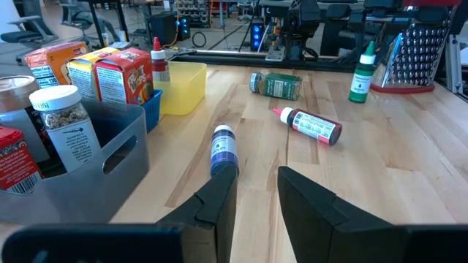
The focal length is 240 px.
Input: To find the purple-label bottle at 223,150 in the image after spotting the red-label bottle at 313,125, should I look left or right?
a. right b. left
Output: b
Input: Is a leftward move in the image the correct choice for getting from the purple-label bottle at 223,150 to the red-label bottle at 313,125?
a. no b. yes
Output: a
